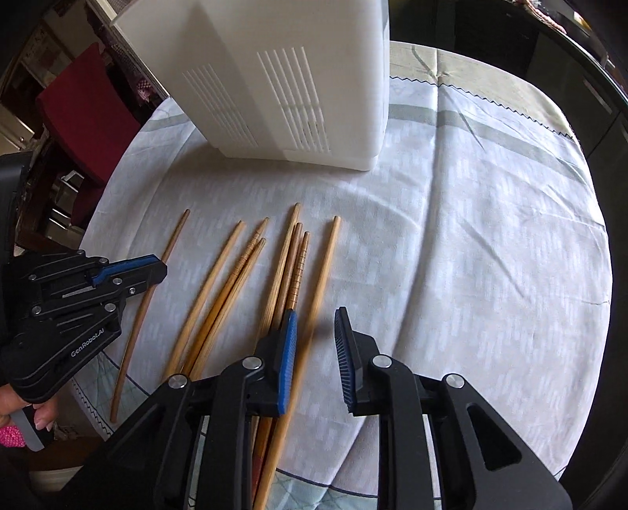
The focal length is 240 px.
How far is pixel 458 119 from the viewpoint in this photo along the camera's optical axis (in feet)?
0.51

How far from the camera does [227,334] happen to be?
5.62 inches

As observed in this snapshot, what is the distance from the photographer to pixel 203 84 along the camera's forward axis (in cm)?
10.3

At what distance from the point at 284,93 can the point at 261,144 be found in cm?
5.8

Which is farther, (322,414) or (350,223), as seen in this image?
(350,223)

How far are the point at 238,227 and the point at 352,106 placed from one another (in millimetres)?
106

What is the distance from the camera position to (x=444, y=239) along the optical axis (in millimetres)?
131

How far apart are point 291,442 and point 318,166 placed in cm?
18.4

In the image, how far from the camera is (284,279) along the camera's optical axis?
0.471ft

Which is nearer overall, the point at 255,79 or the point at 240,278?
the point at 255,79

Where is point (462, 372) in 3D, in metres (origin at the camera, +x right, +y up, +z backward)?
(0.086, -0.065, -0.107)

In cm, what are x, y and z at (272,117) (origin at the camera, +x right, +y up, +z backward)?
(-2.3, 8.3, -12.4)

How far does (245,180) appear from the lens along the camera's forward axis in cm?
17.5

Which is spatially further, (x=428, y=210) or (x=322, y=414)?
(x=428, y=210)

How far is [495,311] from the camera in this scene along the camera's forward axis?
11.2 cm

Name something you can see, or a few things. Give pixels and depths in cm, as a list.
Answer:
- outermost pale chopstick (325,267): 13.9 cm
- pale checked tablecloth (490,255): 12.2 cm

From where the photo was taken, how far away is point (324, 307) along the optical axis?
136mm
